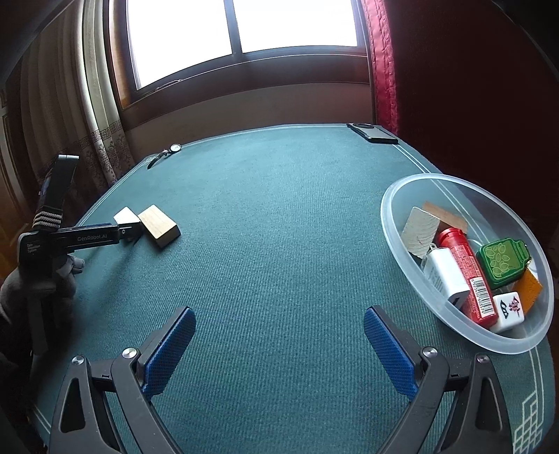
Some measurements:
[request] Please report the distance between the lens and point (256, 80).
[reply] Maybe 57.6 centimetres.
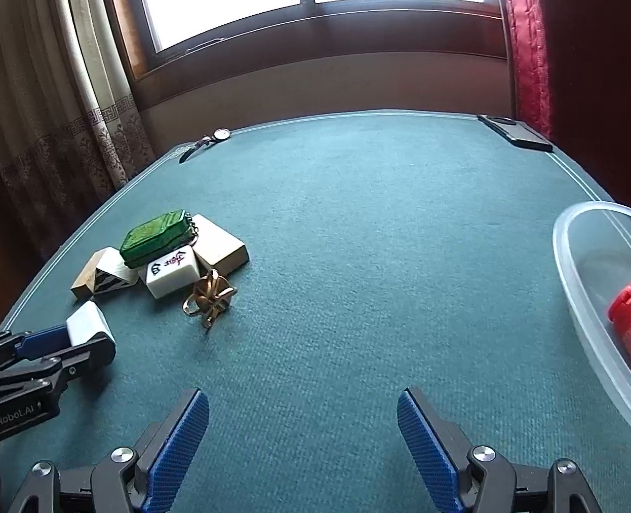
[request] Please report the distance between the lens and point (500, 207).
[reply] Maybe 24.4 centimetres.
